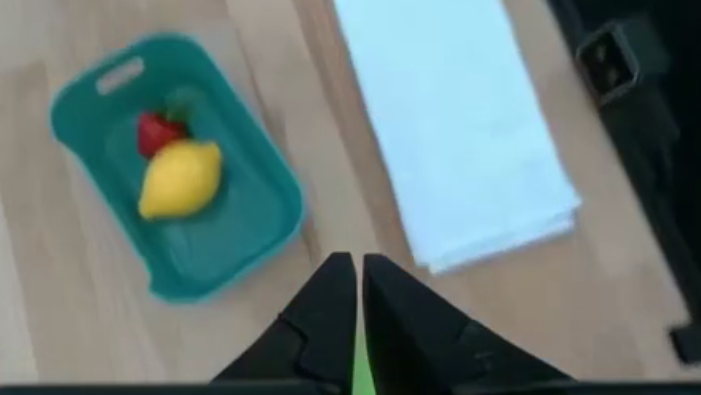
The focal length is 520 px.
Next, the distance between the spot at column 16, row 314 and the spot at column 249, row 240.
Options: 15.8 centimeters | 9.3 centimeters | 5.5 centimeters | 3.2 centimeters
15.8 centimeters
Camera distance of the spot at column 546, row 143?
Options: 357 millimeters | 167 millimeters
357 millimeters
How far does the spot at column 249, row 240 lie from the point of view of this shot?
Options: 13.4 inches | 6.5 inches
13.4 inches
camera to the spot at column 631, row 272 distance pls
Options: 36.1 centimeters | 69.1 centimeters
36.1 centimeters
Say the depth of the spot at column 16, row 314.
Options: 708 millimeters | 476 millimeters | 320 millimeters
320 millimeters
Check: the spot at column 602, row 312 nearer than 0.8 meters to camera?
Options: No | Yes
Yes
